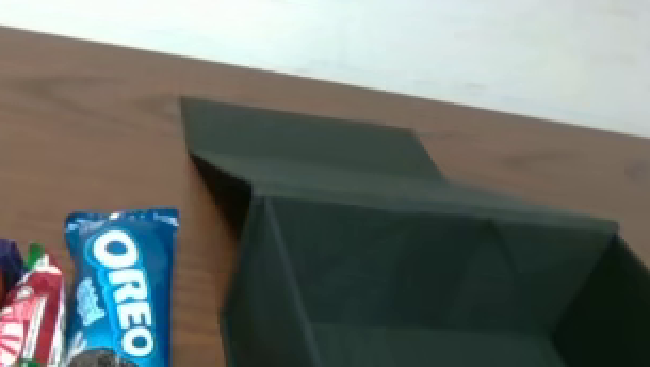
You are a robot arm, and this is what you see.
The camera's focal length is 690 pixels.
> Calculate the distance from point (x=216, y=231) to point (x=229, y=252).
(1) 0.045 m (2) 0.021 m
2
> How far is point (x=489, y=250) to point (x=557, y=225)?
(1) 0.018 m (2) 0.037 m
2
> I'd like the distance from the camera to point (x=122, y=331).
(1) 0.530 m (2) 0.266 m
2
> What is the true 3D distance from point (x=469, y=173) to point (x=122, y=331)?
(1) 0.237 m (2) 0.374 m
2
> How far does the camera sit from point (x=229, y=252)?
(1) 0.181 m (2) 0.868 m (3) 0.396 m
3
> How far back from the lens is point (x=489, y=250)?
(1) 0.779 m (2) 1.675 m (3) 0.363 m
3
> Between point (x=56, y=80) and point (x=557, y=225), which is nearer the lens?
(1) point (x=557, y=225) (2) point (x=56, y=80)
1
